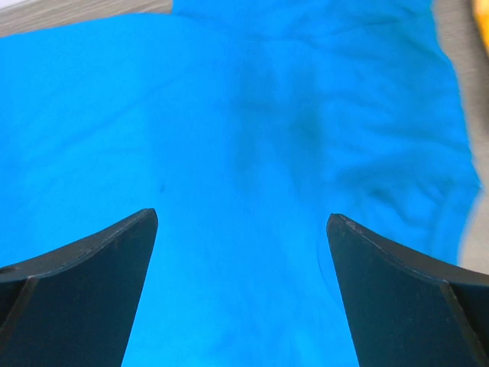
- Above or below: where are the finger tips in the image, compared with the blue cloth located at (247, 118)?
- The finger tips appear below the blue cloth located at (247, 118) in the image.
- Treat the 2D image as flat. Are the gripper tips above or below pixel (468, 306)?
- In the 2D image, the gripper tips are above pixel (468, 306).
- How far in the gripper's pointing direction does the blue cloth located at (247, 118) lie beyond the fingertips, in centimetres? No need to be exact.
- 13 centimetres ahead.
